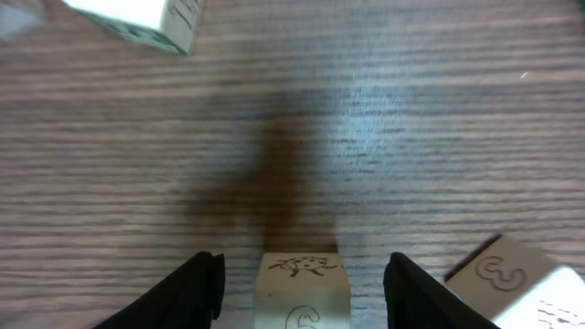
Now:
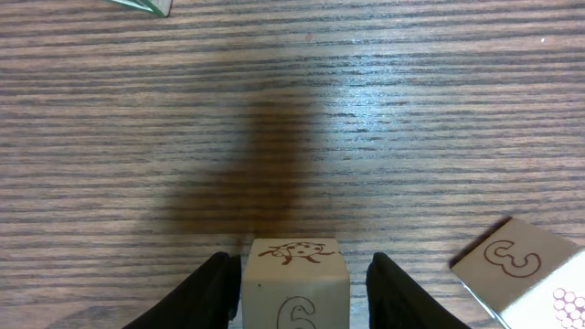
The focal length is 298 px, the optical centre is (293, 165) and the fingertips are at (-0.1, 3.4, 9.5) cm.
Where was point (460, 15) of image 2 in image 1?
[449, 52]
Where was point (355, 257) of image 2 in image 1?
[356, 271]
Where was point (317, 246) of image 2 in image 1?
[321, 260]
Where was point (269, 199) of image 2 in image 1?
[276, 217]
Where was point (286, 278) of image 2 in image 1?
[294, 289]
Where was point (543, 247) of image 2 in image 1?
[527, 263]
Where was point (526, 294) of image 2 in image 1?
[511, 306]
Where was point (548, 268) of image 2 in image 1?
[531, 282]
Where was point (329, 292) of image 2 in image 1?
[332, 302]
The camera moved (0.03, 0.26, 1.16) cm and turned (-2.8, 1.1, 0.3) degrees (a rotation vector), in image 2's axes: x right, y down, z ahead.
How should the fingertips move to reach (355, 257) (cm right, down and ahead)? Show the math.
Same point in image 1: (356, 271)
Lens distortion: small
Without the rotation = (356, 271) rotated by (2.8, -1.1, -0.3) degrees = (350, 254)
Disparity in x = 350 - 355 = -5 px, too small to triangulate
Depth by eye ~ 11.2 cm
Right of the camera = (x - centre x) * depth / focal length = (355 - 293) * 11.2 / 298 = 2.3 cm
Down from the camera = (y - centre y) * depth / focal length = (257 - 165) * 11.2 / 298 = 3.5 cm
Offset = (right, down, depth) - fingertips = (2.3, 3.5, 11.2) - (-0.1, 3.4, 9.5) = (2.4, 0.1, 1.7) cm
Would closing now pinch that exact spot? maybe
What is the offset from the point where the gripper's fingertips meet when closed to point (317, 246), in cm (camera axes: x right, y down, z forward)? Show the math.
Same point in image 1: (321, 260)
Lens distortion: small
Without the rotation = (321, 260) rotated by (2.8, -1.1, -0.3) degrees = (315, 244)
Disparity in x = 315 - 317 = -2 px, too small to triangulate
Depth by eye ~ 10.3 cm
Right of the camera = (x - centre x) * depth / focal length = (317 - 293) * 10.3 / 298 = 0.8 cm
Down from the camera = (y - centre y) * depth / focal length = (246 - 165) * 10.3 / 298 = 2.8 cm
Offset = (right, down, depth) - fingertips = (0.8, 2.8, 10.3) - (-0.1, 3.4, 9.5) = (0.9, -0.6, 0.8) cm
Would closing now pinch that exact spot? maybe
